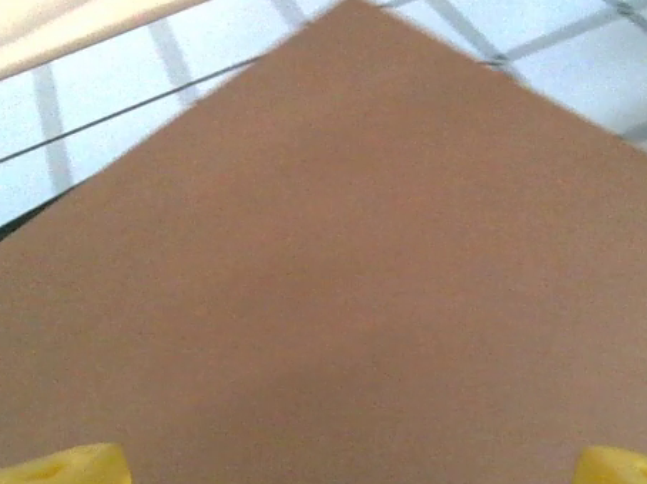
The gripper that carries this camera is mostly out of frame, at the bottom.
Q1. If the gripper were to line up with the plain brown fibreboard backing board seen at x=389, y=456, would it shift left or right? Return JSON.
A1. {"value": "right"}

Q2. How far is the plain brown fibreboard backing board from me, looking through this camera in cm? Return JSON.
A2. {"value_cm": 21.2}

